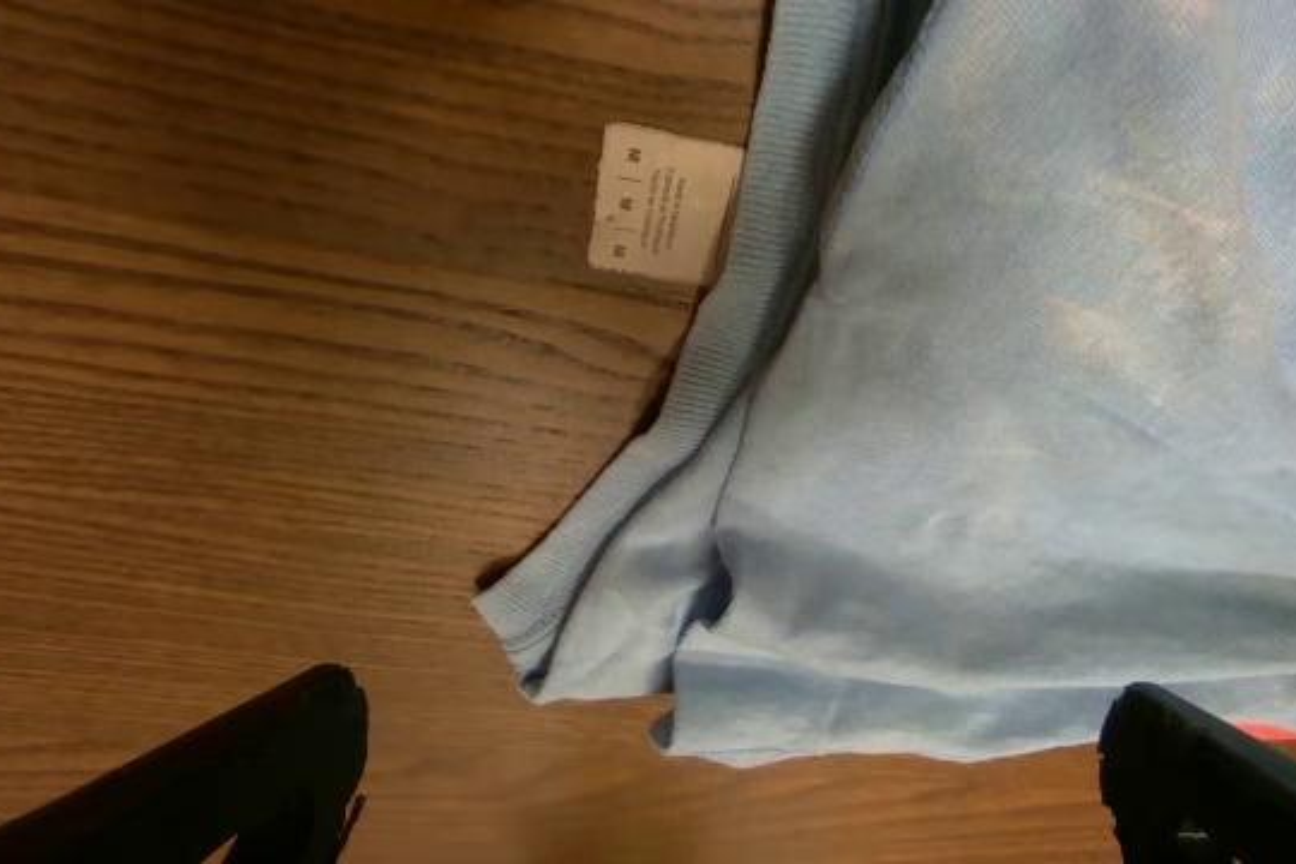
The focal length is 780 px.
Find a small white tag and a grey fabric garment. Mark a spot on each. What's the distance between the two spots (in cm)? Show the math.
Small white tag: at (670, 176), depth ~ 13.7 cm
Grey fabric garment: at (1102, 457), depth ~ 18.4 cm
Gap in the image plane ~ 11.0 cm
Depth gap = 18.4 - 13.7 = 4.7 cm
Distance = sqrt(gap in the image plane**2 + depth gap**2) = sqrt(11.0**2 + 4.7**2) = 12.0 cm
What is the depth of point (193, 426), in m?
0.160
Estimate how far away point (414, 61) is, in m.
0.123
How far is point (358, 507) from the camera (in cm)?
17.6
